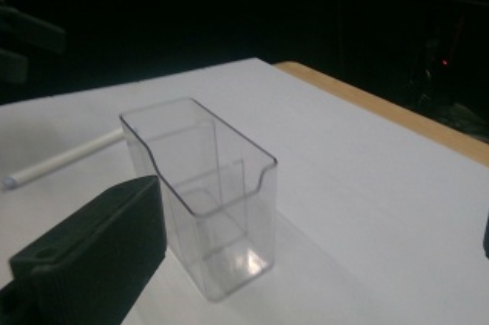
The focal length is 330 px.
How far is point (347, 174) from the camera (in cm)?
38.2
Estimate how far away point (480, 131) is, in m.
2.017
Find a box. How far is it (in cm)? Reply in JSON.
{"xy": [202, 191], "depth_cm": 23.6}
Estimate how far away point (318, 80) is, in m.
0.682
